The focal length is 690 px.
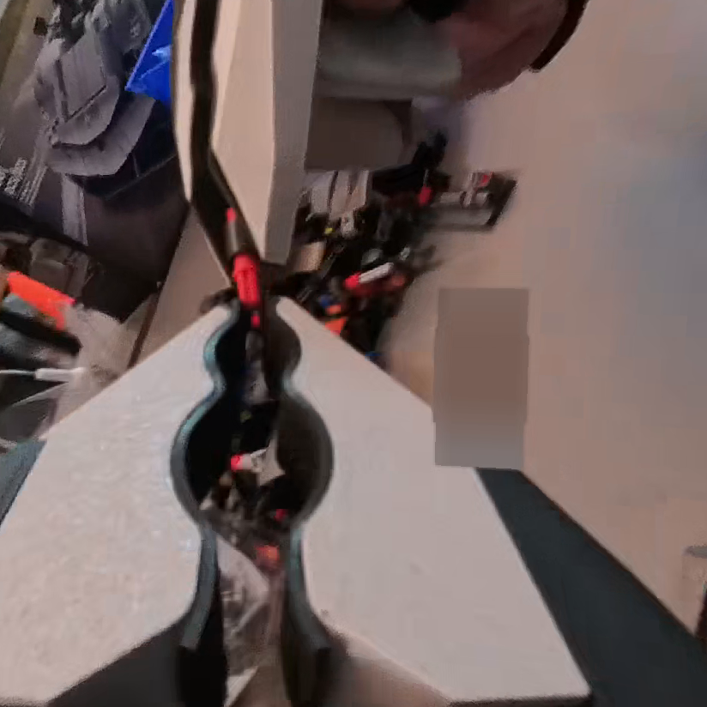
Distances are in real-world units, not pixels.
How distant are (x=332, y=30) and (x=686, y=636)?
0.135 m

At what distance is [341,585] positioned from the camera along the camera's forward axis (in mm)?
74

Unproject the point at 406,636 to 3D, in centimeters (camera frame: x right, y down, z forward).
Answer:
(0.5, 2.8, 6.9)

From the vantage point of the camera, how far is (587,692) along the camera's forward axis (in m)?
0.067

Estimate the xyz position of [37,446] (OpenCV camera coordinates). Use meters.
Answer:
(-0.043, 0.013, 0.088)

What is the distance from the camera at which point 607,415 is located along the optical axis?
23.7cm

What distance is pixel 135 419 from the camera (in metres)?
0.094

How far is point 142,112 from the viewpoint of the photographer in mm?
602

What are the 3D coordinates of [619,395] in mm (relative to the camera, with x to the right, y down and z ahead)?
(82, 15, 237)

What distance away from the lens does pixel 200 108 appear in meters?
0.163

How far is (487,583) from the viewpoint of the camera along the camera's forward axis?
7.6 cm

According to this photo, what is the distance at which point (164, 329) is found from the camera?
554mm

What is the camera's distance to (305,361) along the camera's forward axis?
0.366 feet
